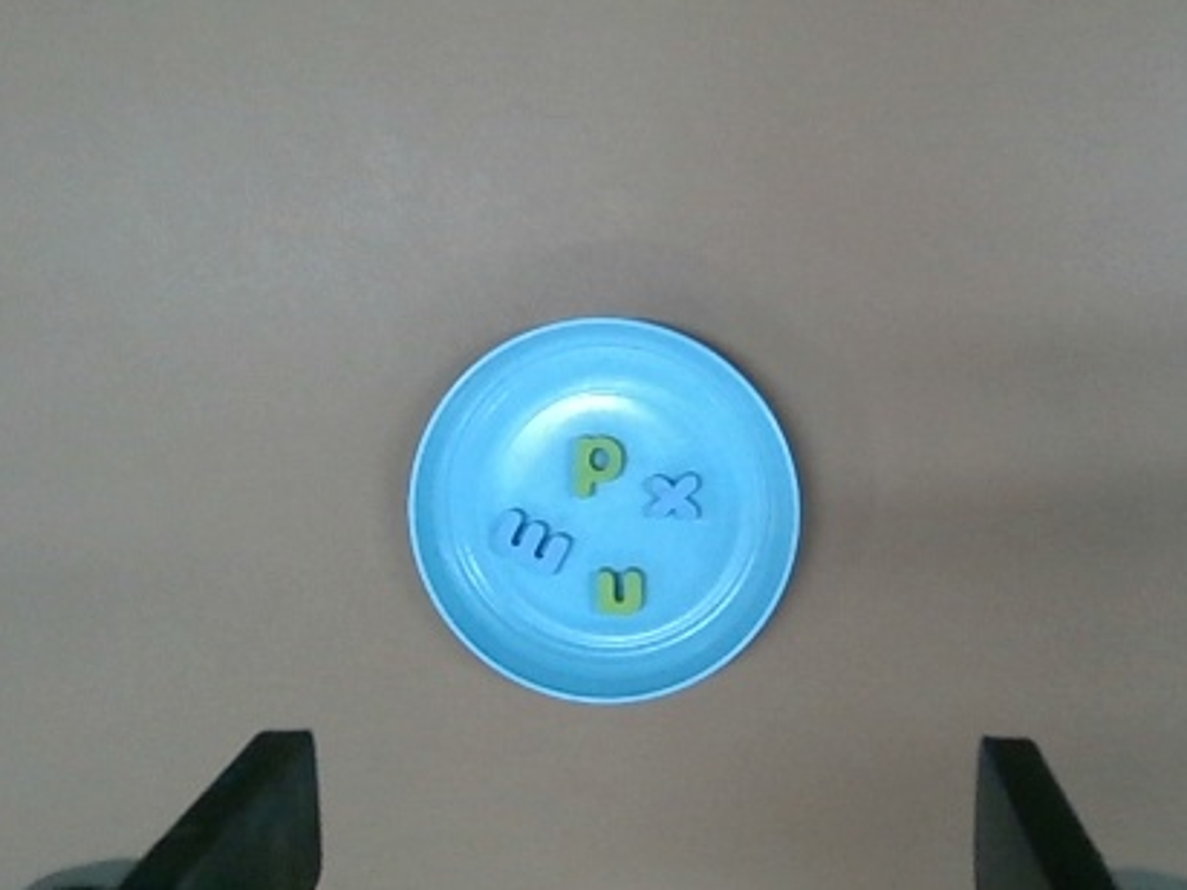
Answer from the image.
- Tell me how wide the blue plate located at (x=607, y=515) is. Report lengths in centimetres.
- Something like 20 centimetres.
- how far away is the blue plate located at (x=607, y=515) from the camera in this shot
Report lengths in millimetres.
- Maybe 590 millimetres.
